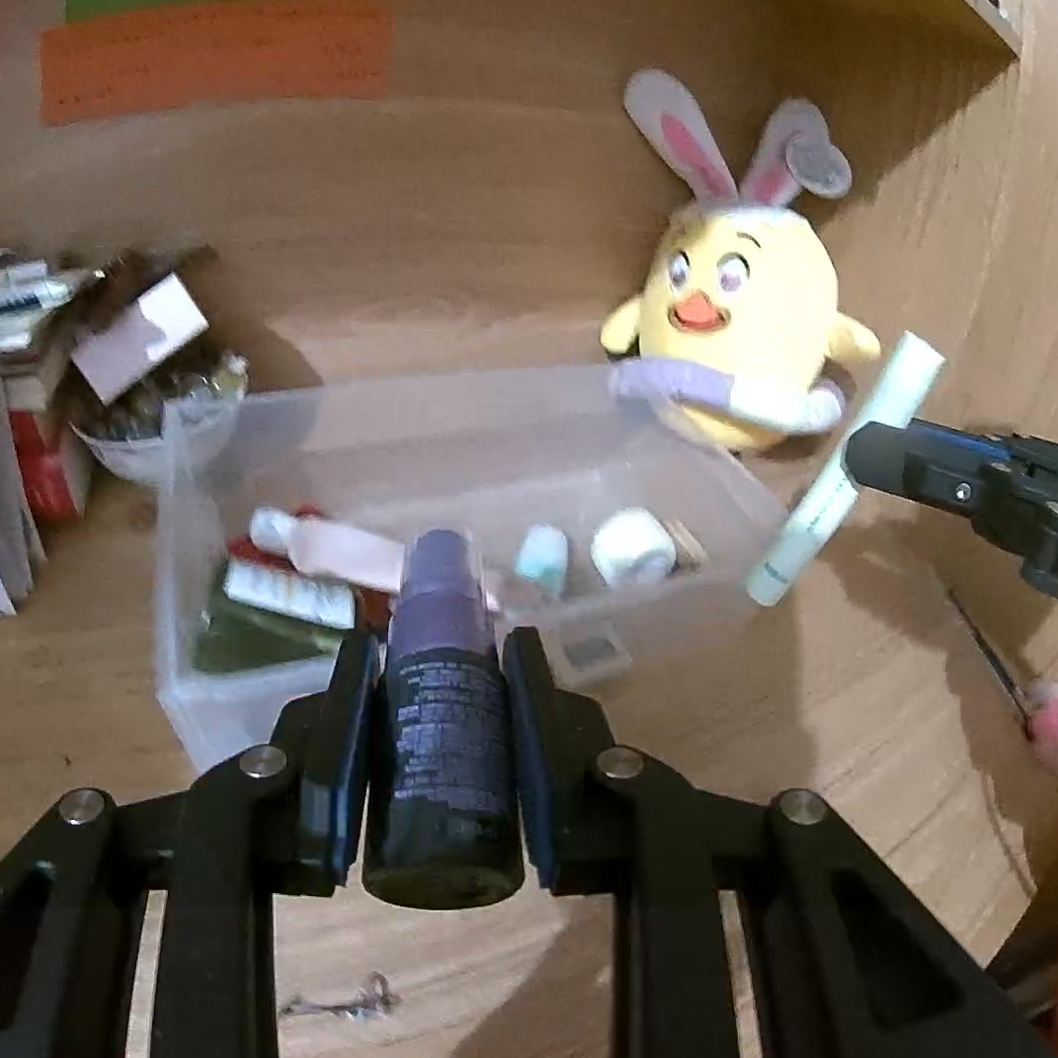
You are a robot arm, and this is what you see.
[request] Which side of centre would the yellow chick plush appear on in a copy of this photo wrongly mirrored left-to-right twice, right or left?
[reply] right
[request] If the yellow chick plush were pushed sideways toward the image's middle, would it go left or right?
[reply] left
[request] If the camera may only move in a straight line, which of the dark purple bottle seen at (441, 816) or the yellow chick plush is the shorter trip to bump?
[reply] the dark purple bottle
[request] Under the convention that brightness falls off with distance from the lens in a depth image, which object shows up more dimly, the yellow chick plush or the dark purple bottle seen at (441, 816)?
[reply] the yellow chick plush
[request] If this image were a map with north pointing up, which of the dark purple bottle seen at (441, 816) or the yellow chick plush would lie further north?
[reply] the yellow chick plush
